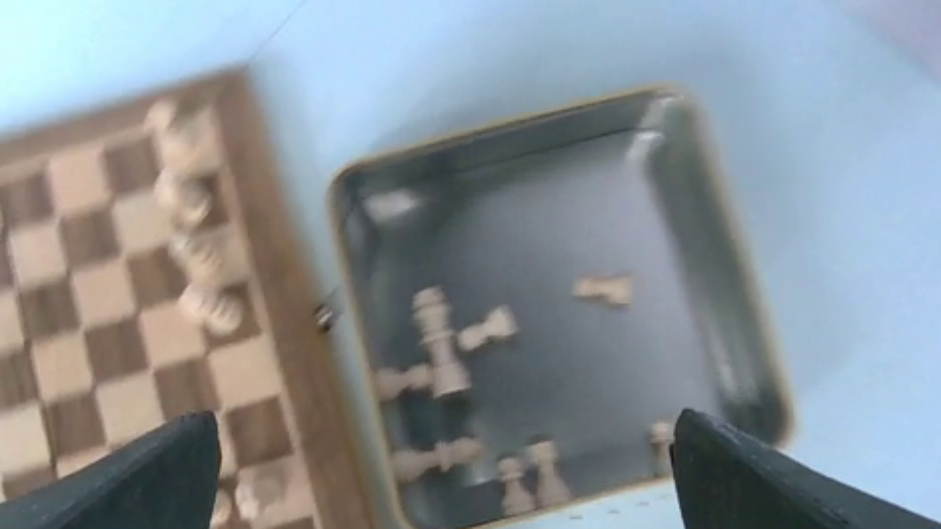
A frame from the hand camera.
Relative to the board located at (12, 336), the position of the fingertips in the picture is lower.
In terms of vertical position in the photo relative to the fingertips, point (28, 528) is further down.
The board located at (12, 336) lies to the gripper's left.
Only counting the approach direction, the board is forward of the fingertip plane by 16.9 centimeters.
